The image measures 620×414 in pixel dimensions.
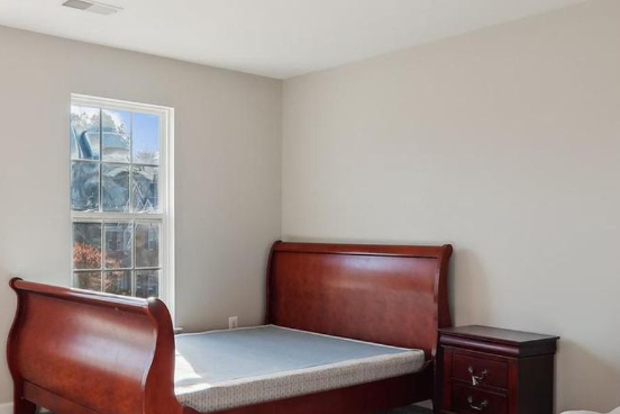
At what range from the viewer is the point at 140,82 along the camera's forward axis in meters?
4.76

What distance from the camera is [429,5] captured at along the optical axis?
401cm

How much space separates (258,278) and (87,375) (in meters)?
2.35

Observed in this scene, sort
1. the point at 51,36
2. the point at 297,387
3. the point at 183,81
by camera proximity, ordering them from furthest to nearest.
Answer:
1. the point at 183,81
2. the point at 51,36
3. the point at 297,387

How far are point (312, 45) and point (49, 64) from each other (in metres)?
1.77

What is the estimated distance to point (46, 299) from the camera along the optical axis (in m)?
3.77

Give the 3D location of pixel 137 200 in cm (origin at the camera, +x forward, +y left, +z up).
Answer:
(483, 126, 5)

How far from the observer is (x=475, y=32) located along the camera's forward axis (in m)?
4.56

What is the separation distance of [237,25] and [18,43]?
1.38m

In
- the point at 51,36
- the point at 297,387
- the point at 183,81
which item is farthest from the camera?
the point at 183,81

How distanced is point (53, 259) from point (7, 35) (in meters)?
1.44

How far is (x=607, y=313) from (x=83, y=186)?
3.25 m

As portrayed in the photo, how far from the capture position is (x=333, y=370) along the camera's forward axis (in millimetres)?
3785

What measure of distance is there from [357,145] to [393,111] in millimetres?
386

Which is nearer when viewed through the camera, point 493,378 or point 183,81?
point 493,378

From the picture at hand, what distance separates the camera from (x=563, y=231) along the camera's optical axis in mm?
4147

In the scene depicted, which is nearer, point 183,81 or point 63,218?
point 63,218

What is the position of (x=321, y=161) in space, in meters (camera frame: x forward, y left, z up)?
(5.48, -0.07, 0.36)

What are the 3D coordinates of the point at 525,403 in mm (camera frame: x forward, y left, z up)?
(3865, -1134, -1061)

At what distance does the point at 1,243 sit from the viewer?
3977 mm

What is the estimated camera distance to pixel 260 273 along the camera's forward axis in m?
5.56

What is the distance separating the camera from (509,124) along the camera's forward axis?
4.40 meters

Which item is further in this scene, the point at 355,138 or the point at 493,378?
the point at 355,138
